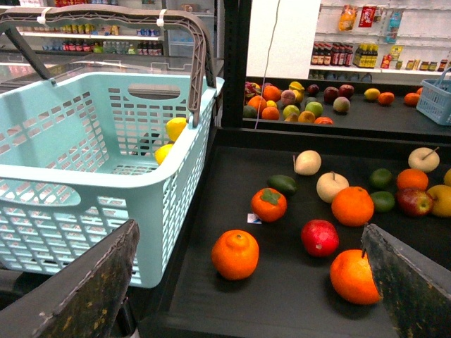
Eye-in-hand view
Question: Does reaching the basket handle located at 32,17 mean moving the hand left or right?
Answer: Left

Question: If the hand keeps moving straight where it points, how far until the fingertips are level with the basket handle located at 32,17?
Answer: 0.256 meters

Question: My hand camera: how far up or down to the basket handle located at 32,17 from my aim?
Answer: 0.064 meters up

